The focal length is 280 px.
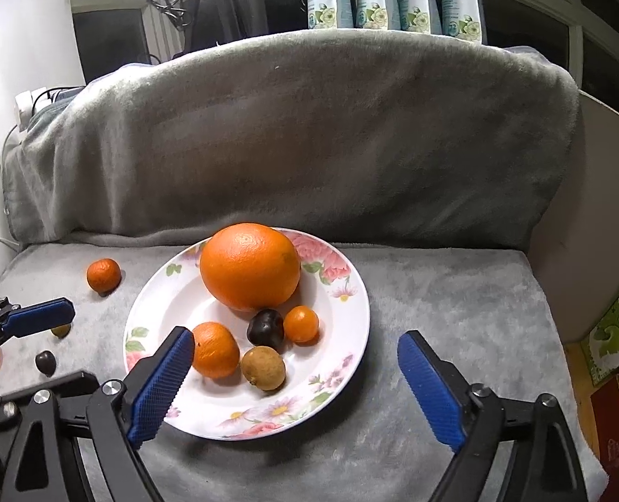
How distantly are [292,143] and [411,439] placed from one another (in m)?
0.226

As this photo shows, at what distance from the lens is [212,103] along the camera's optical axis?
190mm

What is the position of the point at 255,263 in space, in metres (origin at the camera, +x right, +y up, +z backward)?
(-0.034, -0.008, -0.172)

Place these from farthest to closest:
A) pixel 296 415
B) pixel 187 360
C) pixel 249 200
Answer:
pixel 249 200
pixel 296 415
pixel 187 360

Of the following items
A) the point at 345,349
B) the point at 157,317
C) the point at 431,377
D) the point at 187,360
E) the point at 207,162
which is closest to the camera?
the point at 431,377

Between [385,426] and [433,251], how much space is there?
164 mm

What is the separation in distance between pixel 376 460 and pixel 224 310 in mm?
159

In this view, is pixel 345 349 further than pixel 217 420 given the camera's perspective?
Yes

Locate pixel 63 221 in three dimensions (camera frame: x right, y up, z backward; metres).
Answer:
(-0.367, 0.047, -0.288)

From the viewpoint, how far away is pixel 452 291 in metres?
0.203

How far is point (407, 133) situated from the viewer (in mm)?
189

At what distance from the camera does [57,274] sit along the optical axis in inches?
10.54

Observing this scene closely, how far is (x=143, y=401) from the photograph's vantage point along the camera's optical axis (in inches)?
2.43

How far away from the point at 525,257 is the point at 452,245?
0.089 meters

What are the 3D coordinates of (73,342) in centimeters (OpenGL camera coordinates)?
(-23.5, -9.1, -18.8)

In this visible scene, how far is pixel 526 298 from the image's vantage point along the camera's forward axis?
0.598 feet

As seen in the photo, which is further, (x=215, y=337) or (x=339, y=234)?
(x=339, y=234)

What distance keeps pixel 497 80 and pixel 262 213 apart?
242mm

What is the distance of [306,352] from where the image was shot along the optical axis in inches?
6.75

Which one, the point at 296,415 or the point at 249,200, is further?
the point at 249,200

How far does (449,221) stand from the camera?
0.753ft

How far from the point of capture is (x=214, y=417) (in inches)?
5.04

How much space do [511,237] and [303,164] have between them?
21.6 cm
